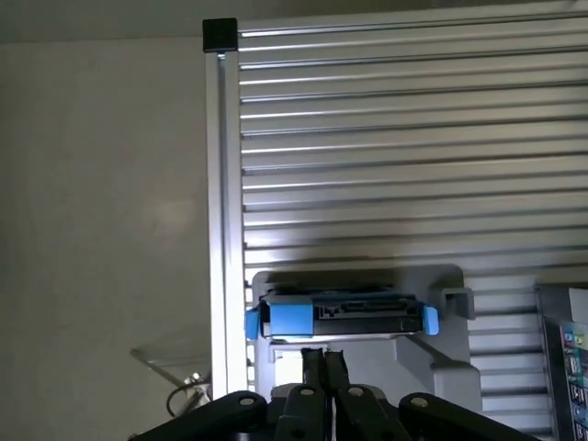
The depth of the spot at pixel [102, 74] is 1.32 m.
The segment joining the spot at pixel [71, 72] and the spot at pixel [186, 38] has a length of 0.45 m.
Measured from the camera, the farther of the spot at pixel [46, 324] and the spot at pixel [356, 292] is the spot at pixel [46, 324].
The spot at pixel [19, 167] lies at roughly 1.29 m from the camera.
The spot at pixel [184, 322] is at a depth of 1.19 m.
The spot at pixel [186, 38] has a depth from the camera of 1.31 m.
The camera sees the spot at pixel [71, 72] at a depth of 1.33 m.
